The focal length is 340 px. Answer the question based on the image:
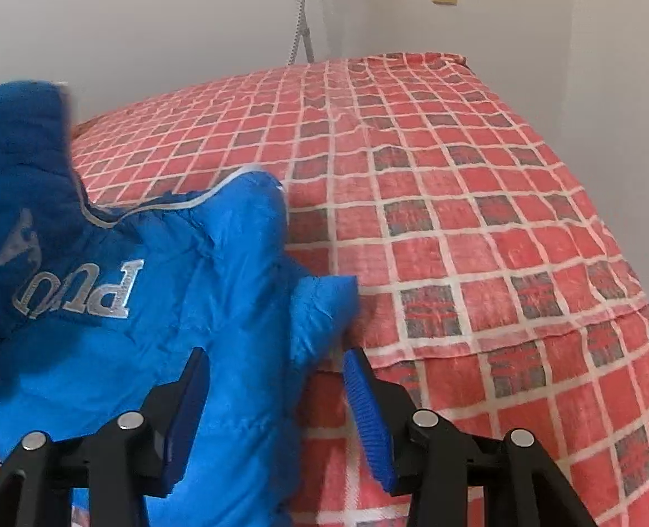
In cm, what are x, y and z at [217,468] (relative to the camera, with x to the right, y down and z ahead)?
(-4.5, 9.2, 12.7)

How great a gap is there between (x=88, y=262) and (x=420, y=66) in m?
0.721

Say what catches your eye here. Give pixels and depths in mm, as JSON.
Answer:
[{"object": "checked bed", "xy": [472, 233], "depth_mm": 281}]

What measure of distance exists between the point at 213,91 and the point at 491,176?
611mm

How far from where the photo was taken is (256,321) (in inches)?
7.68

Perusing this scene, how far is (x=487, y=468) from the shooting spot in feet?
0.213

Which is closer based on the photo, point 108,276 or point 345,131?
point 108,276

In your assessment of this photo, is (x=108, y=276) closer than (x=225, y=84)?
Yes

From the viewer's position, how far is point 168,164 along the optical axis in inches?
17.06

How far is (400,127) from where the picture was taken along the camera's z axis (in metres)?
0.425

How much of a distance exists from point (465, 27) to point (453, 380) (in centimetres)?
119.5

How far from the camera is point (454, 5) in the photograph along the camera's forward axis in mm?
841

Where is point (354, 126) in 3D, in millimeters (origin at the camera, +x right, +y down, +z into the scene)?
(44, -184, 436)

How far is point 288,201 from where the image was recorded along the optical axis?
33.7cm

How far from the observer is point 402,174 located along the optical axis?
34.9 cm

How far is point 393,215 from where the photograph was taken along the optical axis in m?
0.306

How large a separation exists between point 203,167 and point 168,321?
261 millimetres
